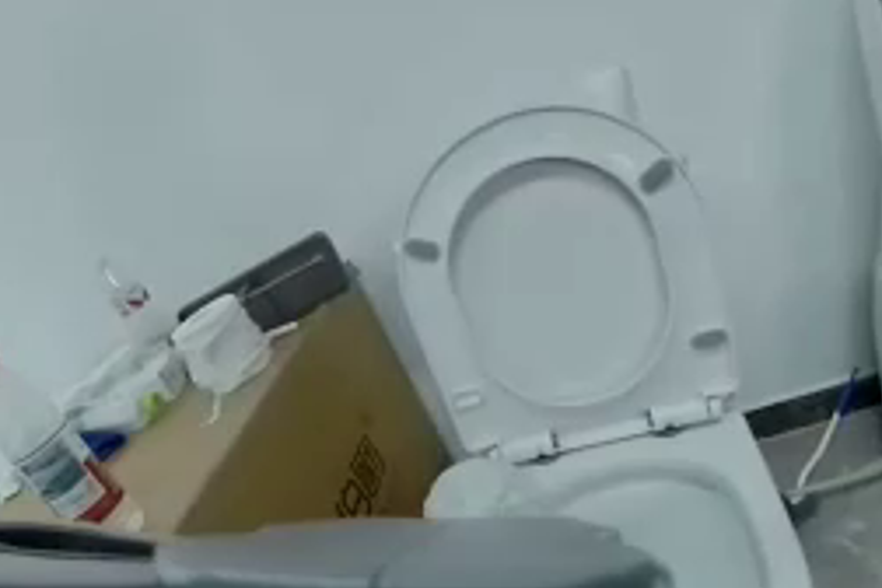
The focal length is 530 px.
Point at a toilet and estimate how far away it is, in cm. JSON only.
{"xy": [558, 278], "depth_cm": 59.0}
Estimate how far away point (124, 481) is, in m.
0.550
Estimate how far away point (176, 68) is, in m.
0.766
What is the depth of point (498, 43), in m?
0.719
